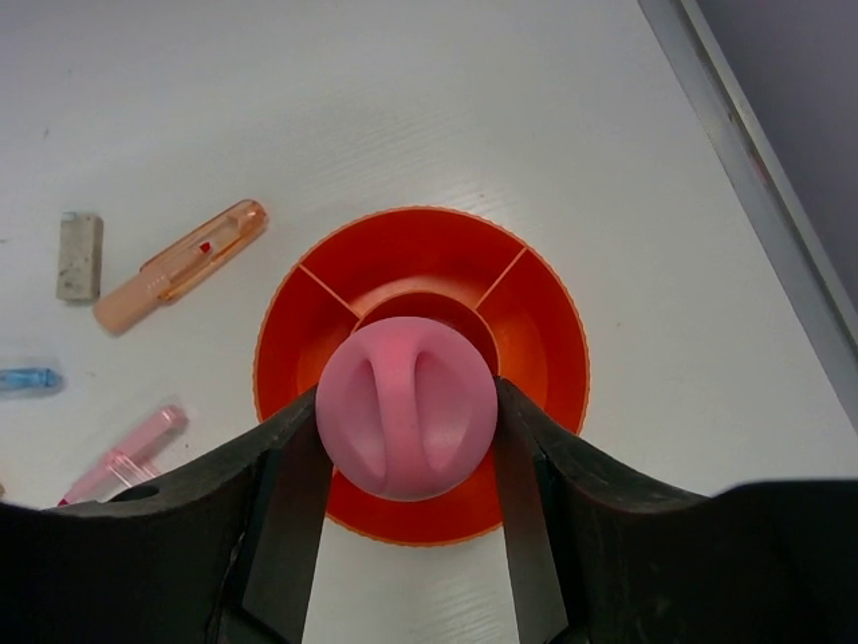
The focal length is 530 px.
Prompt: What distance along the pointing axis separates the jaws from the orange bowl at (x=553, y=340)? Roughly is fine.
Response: 3 inches

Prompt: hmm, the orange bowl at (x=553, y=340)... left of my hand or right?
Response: right

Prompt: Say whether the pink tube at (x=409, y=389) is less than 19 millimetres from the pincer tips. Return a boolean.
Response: false

